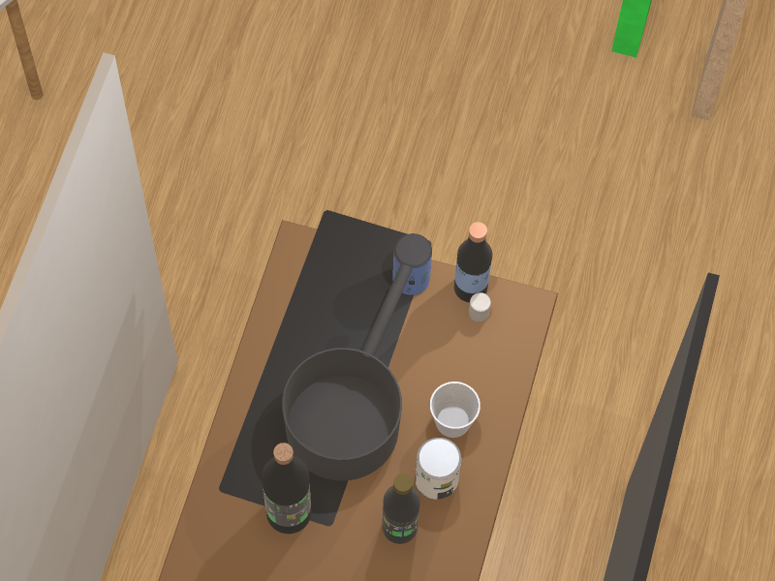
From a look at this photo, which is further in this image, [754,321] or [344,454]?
[754,321]

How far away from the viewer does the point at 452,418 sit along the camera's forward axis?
3509 millimetres

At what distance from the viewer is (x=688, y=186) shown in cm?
470.3

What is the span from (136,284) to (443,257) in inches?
37.22

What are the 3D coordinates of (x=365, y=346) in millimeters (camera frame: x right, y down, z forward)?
(-37, 94, 3442)

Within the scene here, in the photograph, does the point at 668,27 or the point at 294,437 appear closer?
the point at 294,437

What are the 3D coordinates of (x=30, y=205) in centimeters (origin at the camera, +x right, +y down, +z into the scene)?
(-81.5, -19.3, 465.7)

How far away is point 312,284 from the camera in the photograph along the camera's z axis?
142.26 inches

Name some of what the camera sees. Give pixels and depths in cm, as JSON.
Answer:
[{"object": "bottle", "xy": [473, 263], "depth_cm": 346.9}]

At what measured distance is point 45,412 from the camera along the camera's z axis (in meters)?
3.473

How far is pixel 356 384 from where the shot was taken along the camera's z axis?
353.2cm

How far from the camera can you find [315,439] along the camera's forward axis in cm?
349.0

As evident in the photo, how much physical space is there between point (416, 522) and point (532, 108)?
166.4 centimetres

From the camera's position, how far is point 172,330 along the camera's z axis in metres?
4.535

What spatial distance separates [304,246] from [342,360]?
26.7 cm

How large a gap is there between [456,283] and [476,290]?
37 mm

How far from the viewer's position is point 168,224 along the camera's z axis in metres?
4.643

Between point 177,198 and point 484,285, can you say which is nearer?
point 484,285
